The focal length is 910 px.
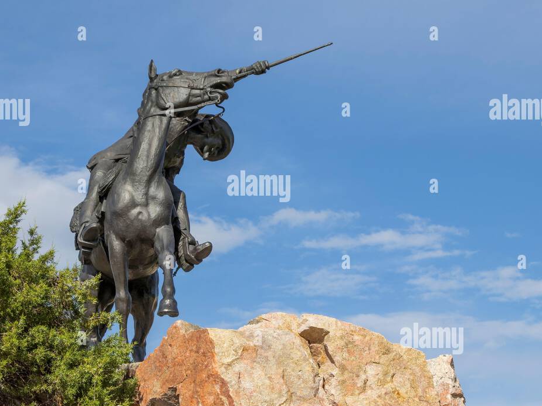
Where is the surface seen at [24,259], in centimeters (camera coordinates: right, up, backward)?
(-358, -83, -1310)

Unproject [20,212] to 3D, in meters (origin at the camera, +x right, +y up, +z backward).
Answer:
(-3.82, -0.14, -13.75)

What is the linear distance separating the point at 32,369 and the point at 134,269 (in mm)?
3023

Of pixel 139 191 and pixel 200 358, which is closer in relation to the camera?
pixel 200 358

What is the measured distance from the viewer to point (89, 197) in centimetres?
1474

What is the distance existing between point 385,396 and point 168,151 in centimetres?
603

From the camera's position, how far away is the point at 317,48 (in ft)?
50.9

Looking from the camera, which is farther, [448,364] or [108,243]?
[108,243]

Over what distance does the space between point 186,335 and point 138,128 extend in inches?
175

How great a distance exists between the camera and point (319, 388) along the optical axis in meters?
10.6

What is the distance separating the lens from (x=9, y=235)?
13.4 m

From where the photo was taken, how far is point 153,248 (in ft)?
46.6

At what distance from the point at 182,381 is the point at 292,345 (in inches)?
57.0

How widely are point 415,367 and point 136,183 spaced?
5171mm

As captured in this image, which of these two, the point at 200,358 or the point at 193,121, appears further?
the point at 193,121

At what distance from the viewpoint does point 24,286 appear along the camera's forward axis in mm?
12722

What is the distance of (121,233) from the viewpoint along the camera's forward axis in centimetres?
1405

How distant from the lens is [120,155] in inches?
600

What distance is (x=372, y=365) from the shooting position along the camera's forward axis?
1157cm

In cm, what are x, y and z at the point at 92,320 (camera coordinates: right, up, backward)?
(-263, -173, -1331)

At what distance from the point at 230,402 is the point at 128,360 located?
2771mm
